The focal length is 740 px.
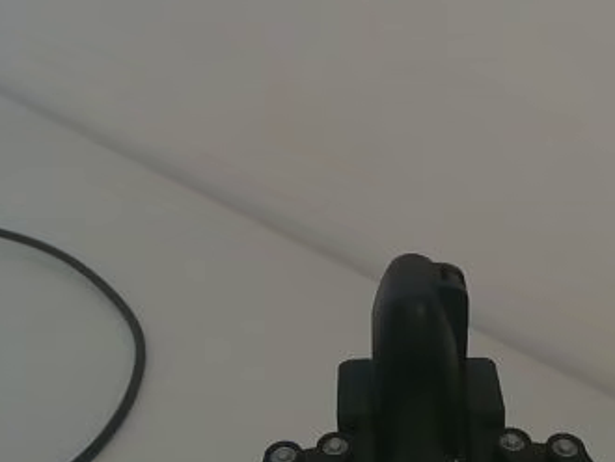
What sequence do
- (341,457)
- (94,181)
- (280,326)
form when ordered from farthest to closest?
(94,181), (280,326), (341,457)

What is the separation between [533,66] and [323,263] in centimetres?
16.4

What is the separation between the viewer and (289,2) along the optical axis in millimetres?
407

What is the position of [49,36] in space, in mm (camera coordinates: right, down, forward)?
(-178, -136, 529)

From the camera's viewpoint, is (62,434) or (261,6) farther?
(261,6)

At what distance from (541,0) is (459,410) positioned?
24.1 centimetres

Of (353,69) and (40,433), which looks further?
(353,69)

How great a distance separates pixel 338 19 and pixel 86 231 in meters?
0.18

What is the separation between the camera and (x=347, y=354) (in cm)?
36.9

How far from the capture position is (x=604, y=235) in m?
0.36

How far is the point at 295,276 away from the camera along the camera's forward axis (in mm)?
415

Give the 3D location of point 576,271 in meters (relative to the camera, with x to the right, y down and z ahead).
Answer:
(0.141, 0.021, 0.372)

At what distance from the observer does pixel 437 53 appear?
369mm

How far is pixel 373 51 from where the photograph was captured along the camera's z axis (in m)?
0.39

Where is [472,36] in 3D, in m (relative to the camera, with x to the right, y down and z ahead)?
(0.081, -0.096, 0.354)

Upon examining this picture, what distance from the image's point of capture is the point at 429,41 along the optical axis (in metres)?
0.37

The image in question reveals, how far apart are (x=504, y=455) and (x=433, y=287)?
0.04 m

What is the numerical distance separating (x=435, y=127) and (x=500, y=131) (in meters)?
0.04

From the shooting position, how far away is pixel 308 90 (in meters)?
0.42

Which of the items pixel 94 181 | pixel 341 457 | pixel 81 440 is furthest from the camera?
pixel 94 181

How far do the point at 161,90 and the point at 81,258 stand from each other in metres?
0.14

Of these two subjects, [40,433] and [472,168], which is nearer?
[40,433]

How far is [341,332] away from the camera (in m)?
0.38
